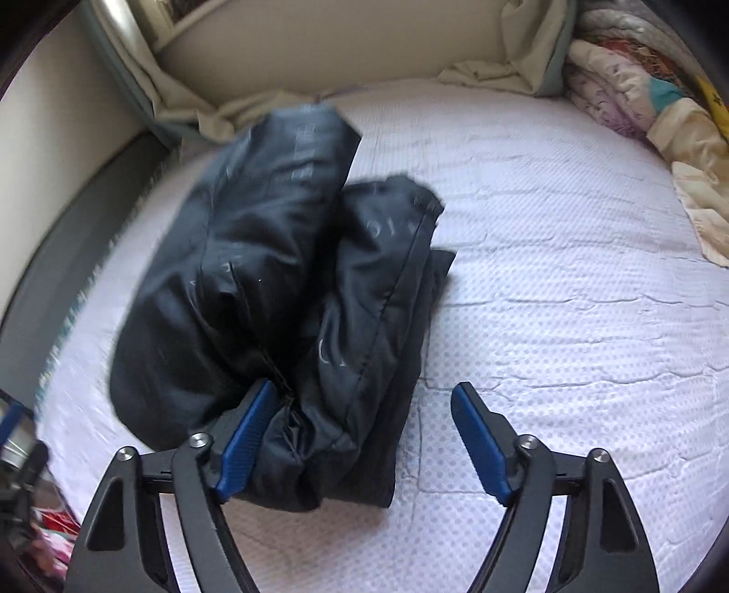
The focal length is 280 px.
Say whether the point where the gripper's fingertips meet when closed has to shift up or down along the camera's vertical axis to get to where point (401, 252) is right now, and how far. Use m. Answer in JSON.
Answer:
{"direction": "up", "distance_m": 0.068}

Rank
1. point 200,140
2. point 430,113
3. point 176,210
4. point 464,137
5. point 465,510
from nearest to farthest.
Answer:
point 465,510, point 464,137, point 430,113, point 176,210, point 200,140

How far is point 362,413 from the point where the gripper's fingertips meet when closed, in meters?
0.014

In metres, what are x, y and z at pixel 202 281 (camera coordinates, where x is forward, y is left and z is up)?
(0.118, 0.075, 0.015)

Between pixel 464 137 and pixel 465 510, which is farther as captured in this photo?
pixel 464 137

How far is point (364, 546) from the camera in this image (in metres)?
0.144

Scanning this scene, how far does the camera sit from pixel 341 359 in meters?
0.123

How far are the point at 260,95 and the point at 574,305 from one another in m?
0.888

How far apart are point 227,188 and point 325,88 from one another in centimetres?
76.8

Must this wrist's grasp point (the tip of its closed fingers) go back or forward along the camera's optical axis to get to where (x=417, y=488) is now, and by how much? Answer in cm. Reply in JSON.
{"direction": "forward", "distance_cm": 3.0}

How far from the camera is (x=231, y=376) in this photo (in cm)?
12.6

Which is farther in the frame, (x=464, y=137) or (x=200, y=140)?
(x=200, y=140)

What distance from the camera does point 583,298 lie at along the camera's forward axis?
0.615ft

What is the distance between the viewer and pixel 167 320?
0.121 meters

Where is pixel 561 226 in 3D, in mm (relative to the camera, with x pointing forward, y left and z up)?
(231, -212, 91)

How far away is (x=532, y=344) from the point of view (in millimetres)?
186

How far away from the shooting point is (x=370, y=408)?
0.120 m

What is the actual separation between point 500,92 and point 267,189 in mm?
658

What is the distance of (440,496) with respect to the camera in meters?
0.151

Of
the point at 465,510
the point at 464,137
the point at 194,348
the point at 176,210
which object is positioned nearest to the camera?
the point at 194,348

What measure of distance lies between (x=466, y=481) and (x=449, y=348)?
0.101 metres

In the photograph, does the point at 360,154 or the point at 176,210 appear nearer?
the point at 360,154

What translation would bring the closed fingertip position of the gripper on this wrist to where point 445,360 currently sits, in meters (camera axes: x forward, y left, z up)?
(0.073, -0.063, 0.001)

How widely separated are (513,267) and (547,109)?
48.3cm

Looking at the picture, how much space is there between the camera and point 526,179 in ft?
0.915

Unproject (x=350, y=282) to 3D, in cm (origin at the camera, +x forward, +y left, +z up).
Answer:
(13.7, 0.5, 1.5)

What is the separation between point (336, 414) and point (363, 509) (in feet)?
0.342
